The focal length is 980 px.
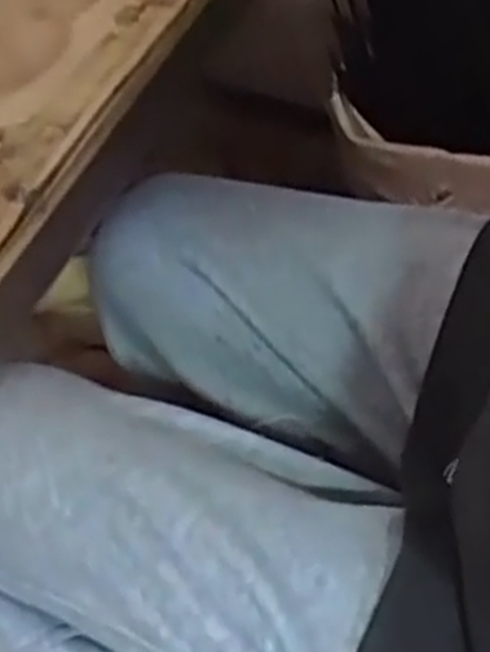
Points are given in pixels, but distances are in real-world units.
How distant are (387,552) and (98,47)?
0.28 meters

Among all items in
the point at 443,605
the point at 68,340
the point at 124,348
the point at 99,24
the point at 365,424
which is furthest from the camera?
the point at 68,340

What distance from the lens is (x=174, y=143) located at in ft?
3.65

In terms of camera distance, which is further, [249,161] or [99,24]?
[249,161]

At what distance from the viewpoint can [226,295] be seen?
0.59 m

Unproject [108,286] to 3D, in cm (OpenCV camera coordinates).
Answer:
(-8.5, -2.3, 61.4)

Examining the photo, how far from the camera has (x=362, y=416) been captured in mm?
575

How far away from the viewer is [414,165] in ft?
2.77

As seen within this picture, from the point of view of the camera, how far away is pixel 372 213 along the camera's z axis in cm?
60.0

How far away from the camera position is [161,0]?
49.8 centimetres

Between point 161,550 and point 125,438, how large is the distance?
0.06 metres

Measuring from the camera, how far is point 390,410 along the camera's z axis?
1.861 feet

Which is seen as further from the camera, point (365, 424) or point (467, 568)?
point (365, 424)

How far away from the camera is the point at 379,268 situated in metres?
0.58

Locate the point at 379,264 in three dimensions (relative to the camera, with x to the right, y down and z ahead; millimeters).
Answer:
(79, -35, 581)

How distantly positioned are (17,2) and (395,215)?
0.791ft

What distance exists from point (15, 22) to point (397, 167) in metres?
0.41

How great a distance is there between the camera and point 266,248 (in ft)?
1.94

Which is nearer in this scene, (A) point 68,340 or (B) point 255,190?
(B) point 255,190

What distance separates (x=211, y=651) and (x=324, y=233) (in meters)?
0.27

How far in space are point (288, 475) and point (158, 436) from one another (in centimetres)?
7.5

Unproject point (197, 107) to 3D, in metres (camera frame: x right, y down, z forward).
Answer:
(-0.050, -0.231, 1.082)

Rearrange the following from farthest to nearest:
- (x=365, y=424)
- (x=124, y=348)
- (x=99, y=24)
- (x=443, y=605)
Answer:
(x=124, y=348) > (x=365, y=424) > (x=99, y=24) > (x=443, y=605)
